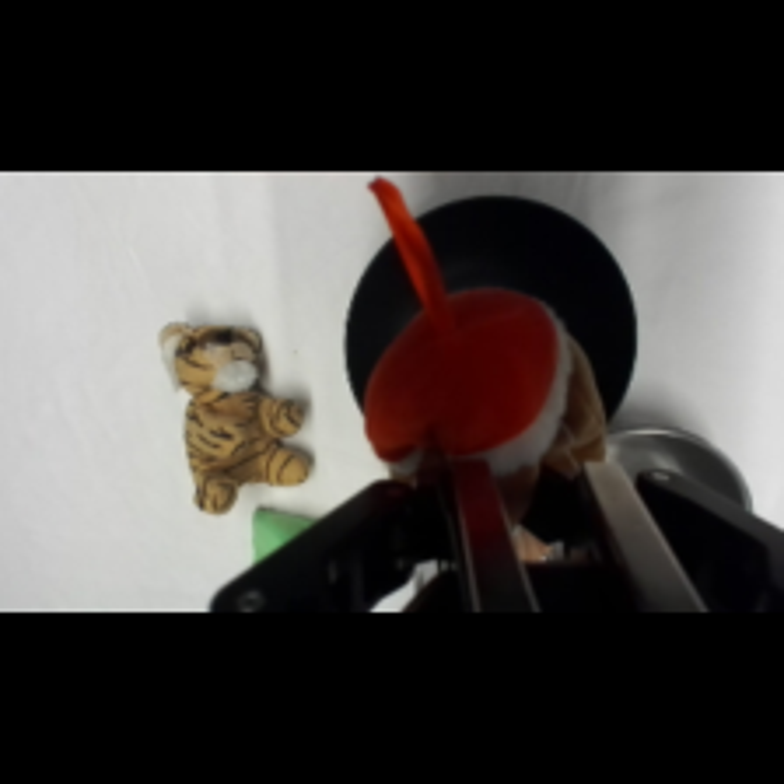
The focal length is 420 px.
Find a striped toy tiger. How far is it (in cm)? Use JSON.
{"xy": [236, 432], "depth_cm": 27.4}
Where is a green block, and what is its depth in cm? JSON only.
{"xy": [274, 533], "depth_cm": 33.5}
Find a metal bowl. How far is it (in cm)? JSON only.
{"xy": [638, 449], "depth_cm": 30.2}
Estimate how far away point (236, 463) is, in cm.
30.9
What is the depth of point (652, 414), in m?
0.310
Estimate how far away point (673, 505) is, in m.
0.102
